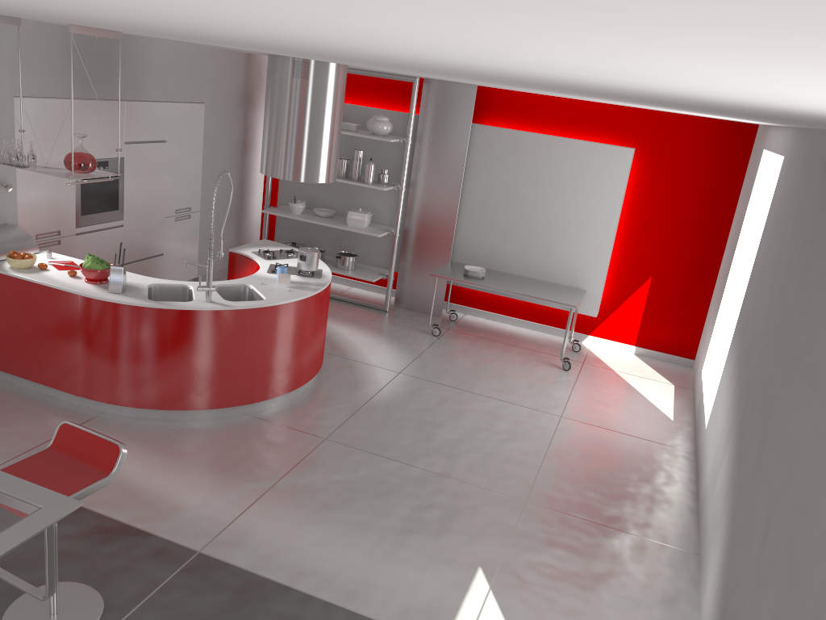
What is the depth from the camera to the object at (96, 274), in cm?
515.0
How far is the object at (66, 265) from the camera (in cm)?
540.7
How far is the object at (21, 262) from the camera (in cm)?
523.5
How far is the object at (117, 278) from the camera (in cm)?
501.0
